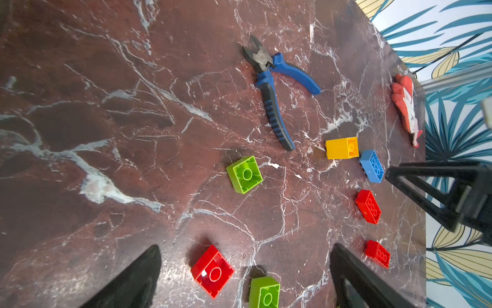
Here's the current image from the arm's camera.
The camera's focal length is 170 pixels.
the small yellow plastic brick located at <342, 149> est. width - 1.3 inches
